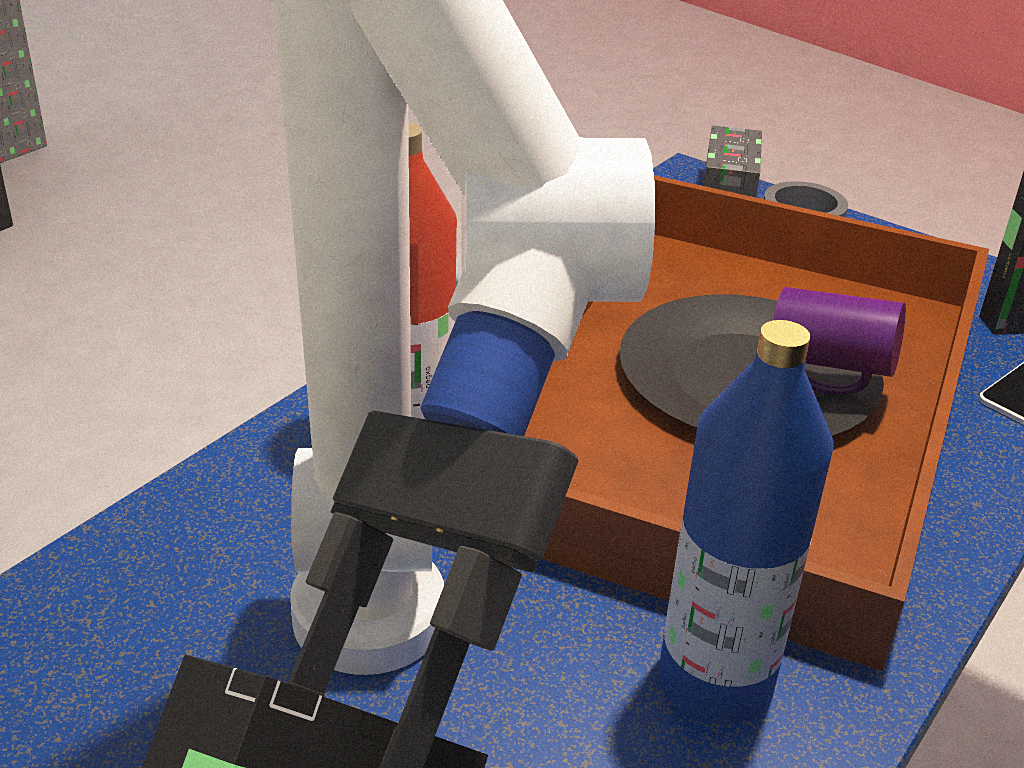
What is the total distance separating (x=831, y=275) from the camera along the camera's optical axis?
1437mm

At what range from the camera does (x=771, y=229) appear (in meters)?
1.44

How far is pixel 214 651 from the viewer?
3.062ft

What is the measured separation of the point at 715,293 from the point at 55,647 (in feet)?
2.62

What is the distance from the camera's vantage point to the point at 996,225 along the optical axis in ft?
11.08

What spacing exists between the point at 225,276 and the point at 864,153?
1.97 m

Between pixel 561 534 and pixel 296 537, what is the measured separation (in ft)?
0.80

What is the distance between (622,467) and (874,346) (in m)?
0.26

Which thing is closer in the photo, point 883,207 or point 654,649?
point 654,649

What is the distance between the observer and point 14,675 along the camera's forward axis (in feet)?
2.97

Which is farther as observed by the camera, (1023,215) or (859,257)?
(859,257)

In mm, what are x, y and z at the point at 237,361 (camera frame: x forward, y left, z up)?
(2691, 602, 49)

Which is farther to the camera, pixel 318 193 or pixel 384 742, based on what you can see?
pixel 318 193

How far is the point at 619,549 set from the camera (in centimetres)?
98.9

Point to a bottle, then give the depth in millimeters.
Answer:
(745, 533), 792 millimeters

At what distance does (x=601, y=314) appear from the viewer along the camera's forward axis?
1.35 meters

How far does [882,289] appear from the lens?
4.650 ft

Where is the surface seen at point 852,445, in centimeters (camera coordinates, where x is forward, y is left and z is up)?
(117.2, -32.5, -5.9)
